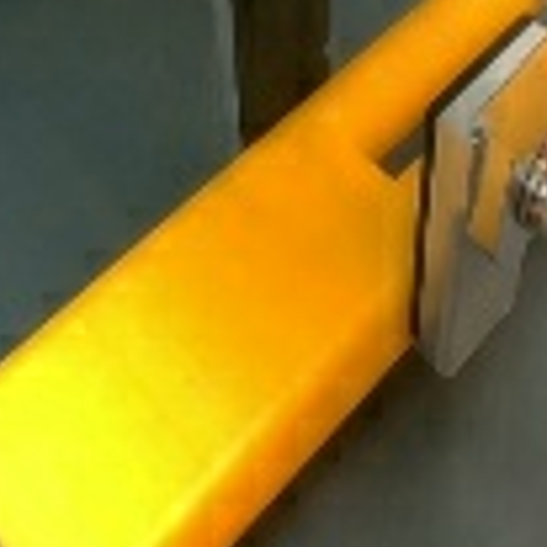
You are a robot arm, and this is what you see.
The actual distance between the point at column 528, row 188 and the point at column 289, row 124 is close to 5 cm.
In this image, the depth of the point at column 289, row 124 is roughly 16 cm.
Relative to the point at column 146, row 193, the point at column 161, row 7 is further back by 3 cm.
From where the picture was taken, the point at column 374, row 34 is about 20 cm away.
